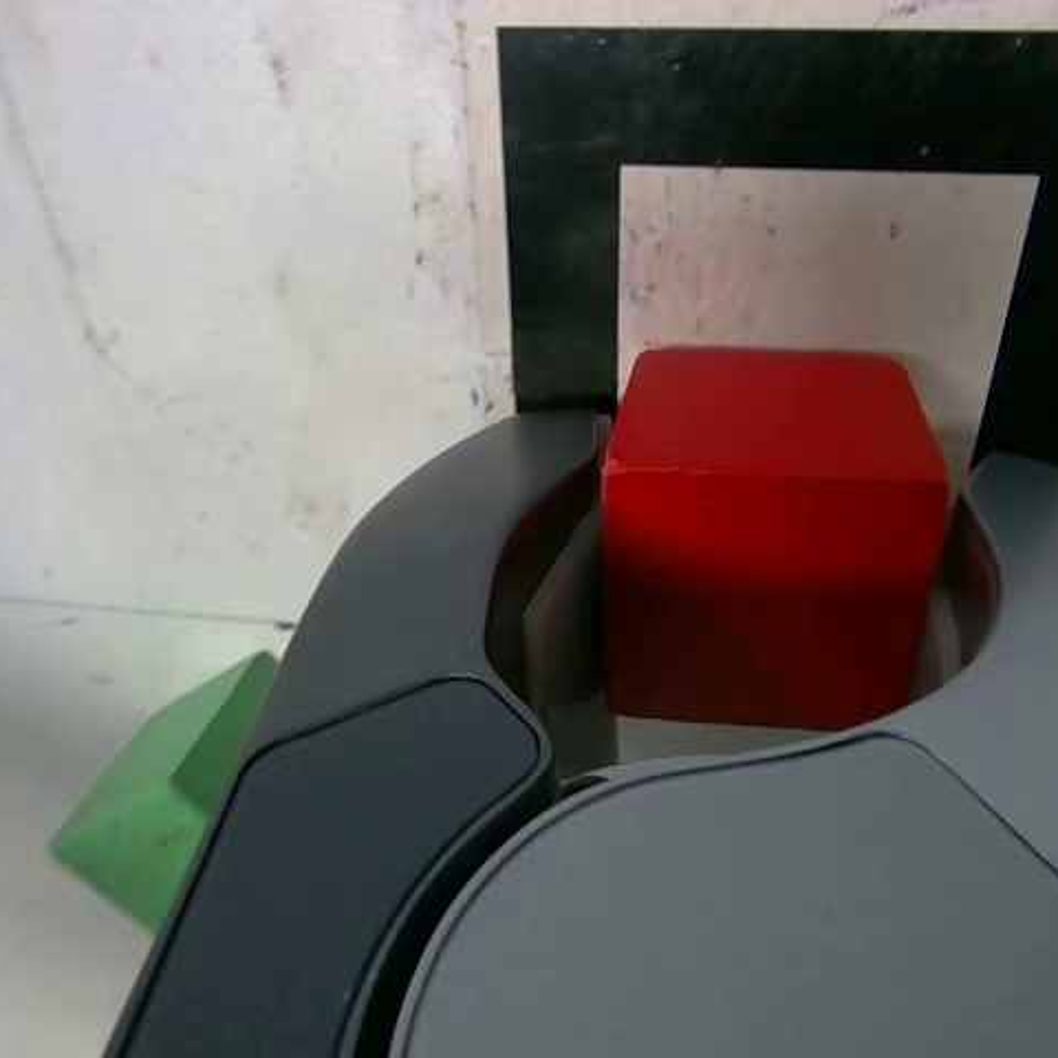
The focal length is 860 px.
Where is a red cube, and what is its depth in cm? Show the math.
Location: (774, 486)
Edges: (605, 534), (942, 544)
Size in pixels = √((942 − 605)² + (544 − 534)²) = 337 px
True size ≈ 3.9 cm
Distance = focal length × true size / size in pixels = 860 × 3.9 / 337 = 10.0 cm
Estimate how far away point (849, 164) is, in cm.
12.3
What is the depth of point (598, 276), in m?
0.136
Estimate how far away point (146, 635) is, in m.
0.190
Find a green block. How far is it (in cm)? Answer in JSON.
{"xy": [133, 838], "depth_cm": 16.3}
